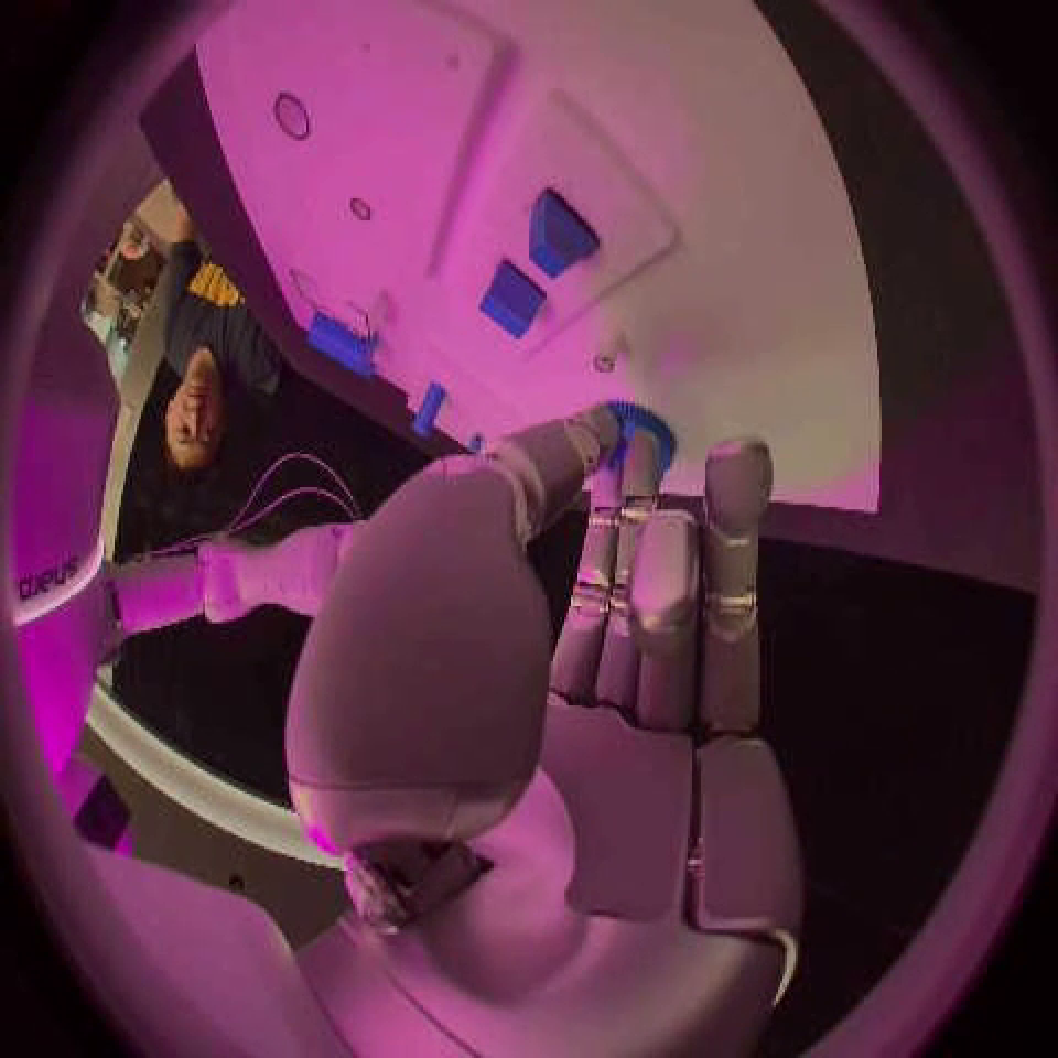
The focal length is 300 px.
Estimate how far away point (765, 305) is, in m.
0.069
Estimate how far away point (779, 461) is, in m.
0.125
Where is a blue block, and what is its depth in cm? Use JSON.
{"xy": [512, 298], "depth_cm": 10.3}
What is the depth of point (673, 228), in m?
0.067
